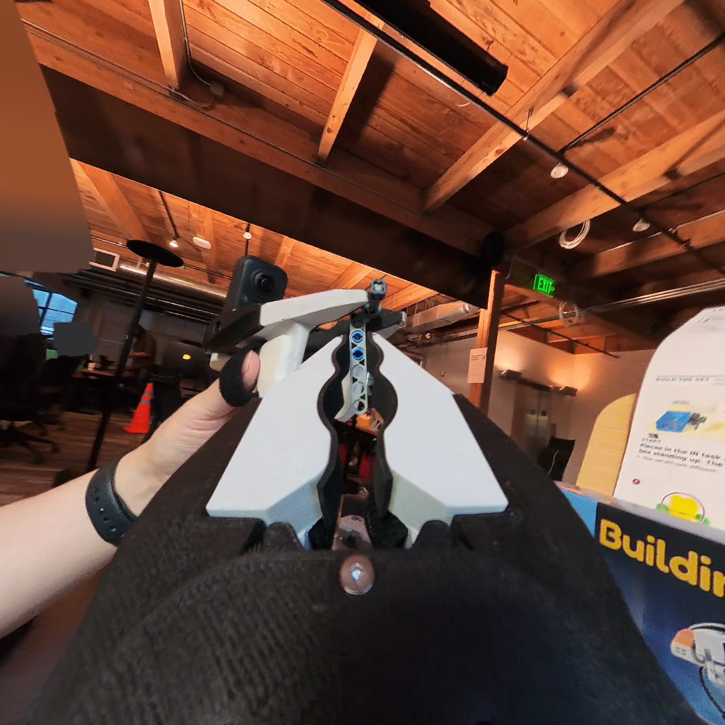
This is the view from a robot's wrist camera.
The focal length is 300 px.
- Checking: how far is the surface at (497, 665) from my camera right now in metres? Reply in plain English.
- I'd say 0.04 meters.
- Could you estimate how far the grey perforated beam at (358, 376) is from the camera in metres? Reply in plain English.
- It's about 0.14 meters away.
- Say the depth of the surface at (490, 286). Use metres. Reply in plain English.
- About 3.81 meters from the camera.
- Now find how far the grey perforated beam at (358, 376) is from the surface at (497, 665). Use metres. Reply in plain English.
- Approximately 0.10 meters.
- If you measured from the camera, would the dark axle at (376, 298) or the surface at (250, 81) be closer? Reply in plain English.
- The dark axle at (376, 298), it seems.
